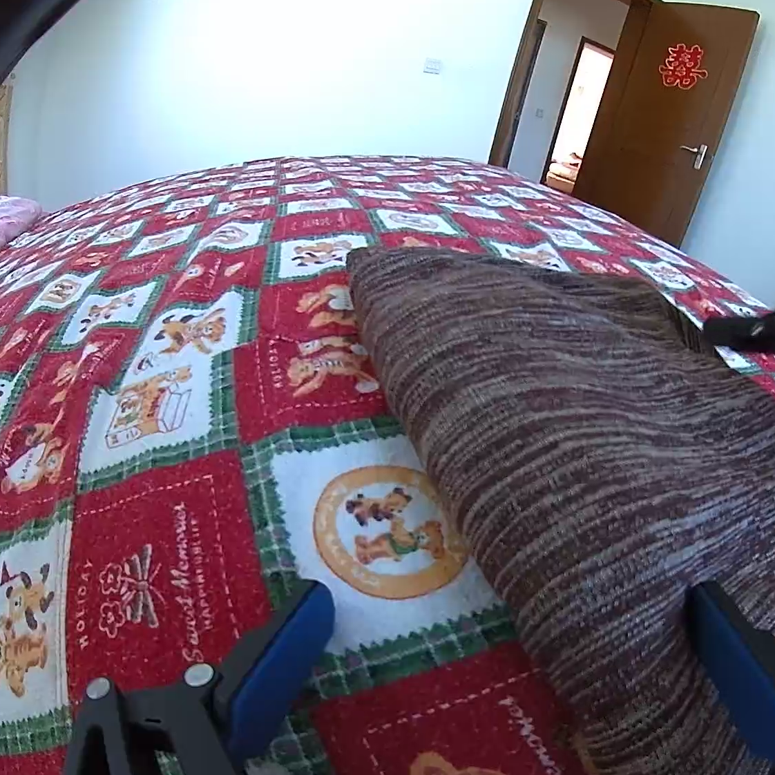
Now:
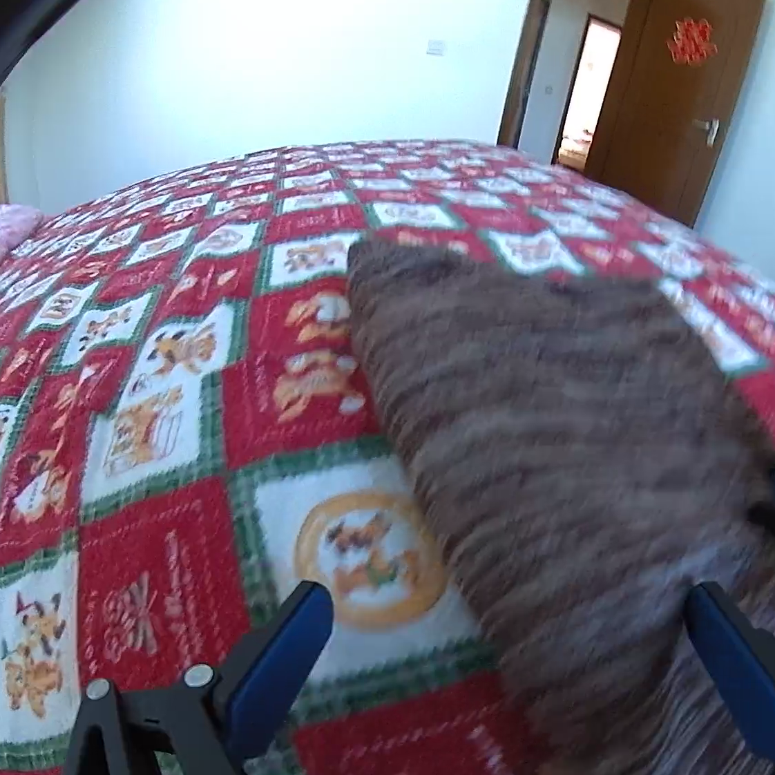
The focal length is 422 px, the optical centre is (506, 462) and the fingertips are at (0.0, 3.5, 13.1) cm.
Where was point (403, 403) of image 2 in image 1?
[409, 386]
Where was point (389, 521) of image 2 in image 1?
[409, 495]
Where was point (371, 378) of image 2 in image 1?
[378, 366]
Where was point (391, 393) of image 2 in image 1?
[397, 378]
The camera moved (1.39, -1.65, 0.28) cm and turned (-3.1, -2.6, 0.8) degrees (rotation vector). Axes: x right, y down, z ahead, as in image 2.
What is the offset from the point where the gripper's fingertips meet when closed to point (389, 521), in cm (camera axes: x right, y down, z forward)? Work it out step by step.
Match in image 1: (409, 495)
Lens distortion: small
With the camera's turn undone = (409, 495) rotated by (3.1, 2.6, -0.8) degrees = (430, 473)
Shift in y = 473 - 521 = -48 px
Pixels from centre = 473 - 462 = 11 px
Depth = (focal length * move down - pixels from centre * move ahead) / shift = (422 * (-1.65) - 11 * 0.28) / (-48) = (-696.3 - 3.08) / (-48) = -699.38 / (-48) = 14.6 cm
Right of the camera ~ -4.2 cm
Down from the camera ~ 2.1 cm
Offset = (right, down, depth) - fingertips = (-4.2, 2.1, 14.6) - (0.0, 3.5, 13.1) = (-4.2, -1.4, 1.5) cm
Between the fingers? no
